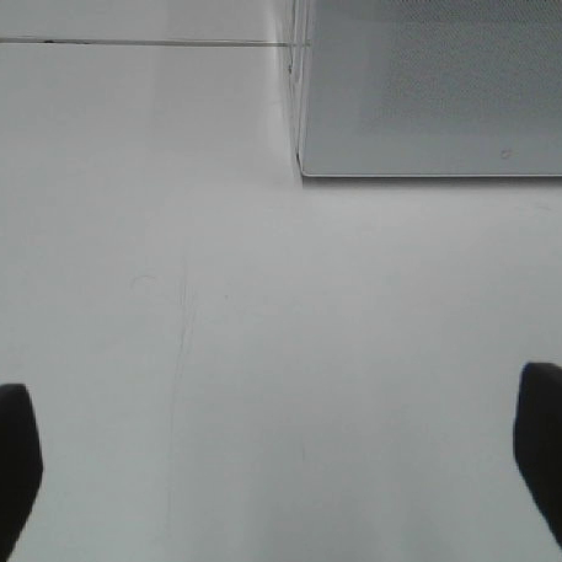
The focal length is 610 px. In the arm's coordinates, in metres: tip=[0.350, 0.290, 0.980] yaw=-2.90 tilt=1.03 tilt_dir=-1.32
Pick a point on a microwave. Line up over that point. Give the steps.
Microwave: pixel (480, 86)
Spot straight below the gripper: below the picture
Gap right in the picture ~ 0.157 m
Gap up in the picture ~ 0.358 m
Picture right, in the arm's axes = (cos(yaw), sin(yaw)) = (cos(-2.90), sin(-2.90)) = (-0.971, -0.239)
Picture up, in the arm's axes = (-sin(yaw), cos(yaw)) = (0.239, -0.971)
Move = gap right * picture right + gap up * picture up = 0.157 * (-0.971, -0.239) + 0.358 * (0.239, -0.971) = (-0.067, -0.385) m
Target = tip + move = (0.350, 0.290) + (-0.067, -0.385) = (0.283, -0.095) m
Distance to move = sqrt((-0.067)**2 + (-0.385)**2) = 0.391 m
Lined up before the move (within 0.02 m)? 0.391 >= 0.02, so no
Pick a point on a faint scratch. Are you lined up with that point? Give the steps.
Faint scratch: pixel (182, 333)
Spot straight below the gripper: below the picture
Gap right in the picture ~ -0.067 m
Gap up in the picture ~ 0.182 m
Picture right, in the arm's axes = (cos(yaw), sin(yaw)) = (cos(-2.90), sin(-2.90)) = (-0.971, -0.239)
Picture up, in the arm's axes = (-sin(yaw), cos(yaw)) = (0.239, -0.971)
Move = gap right * picture right + gap up * picture up = -0.067 * (-0.971, -0.239) + 0.182 * (0.239, -0.971) = (0.109, -0.161) m
Target = tip + move = (0.350, 0.290) + (0.109, -0.161) = (0.459, 0.129) m
Distance to move = sqrt(0.109**2 + (-0.161)**2) = 0.194 m
Lined up (within 0.02 m)? 0.194 >= 0.02, so no
